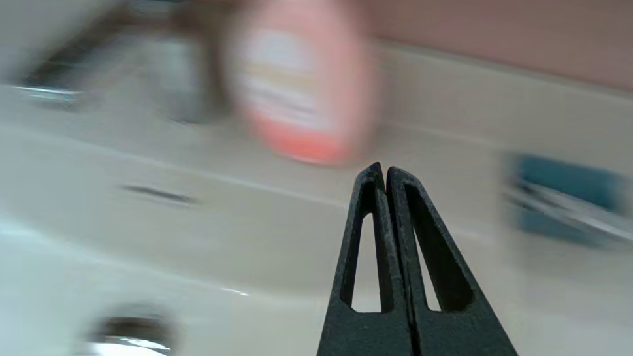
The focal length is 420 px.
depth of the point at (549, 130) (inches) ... 13.9
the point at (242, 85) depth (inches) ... 12.7
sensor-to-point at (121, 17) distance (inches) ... 13.3
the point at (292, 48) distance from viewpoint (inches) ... 11.5
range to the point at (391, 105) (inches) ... 15.2
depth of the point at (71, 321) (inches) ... 15.4
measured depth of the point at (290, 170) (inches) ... 14.1
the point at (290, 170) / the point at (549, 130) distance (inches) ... 9.0
